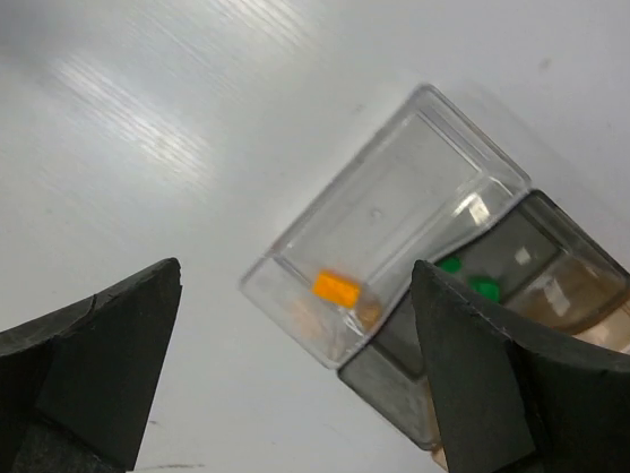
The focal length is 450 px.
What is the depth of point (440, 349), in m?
0.114
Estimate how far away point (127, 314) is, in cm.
10.7
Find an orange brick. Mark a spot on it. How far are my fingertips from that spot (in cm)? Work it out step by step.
Where the fingertips would meet: at (293, 270), depth ≈ 14.9 cm
Orange brick: at (335, 287), depth ≈ 31.6 cm
Ahead = object depth − fingertip depth = 31.6 − 14.9 = 16.7 cm
Right of the fingertips ≈ 2.3 cm
Down from the fingertips ≈ 3.3 cm
Distance = √(ahead² + right² + down²) = √(16.7² + 2.3² + 3.3²) = 17.2 cm
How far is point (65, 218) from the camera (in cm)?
34.5
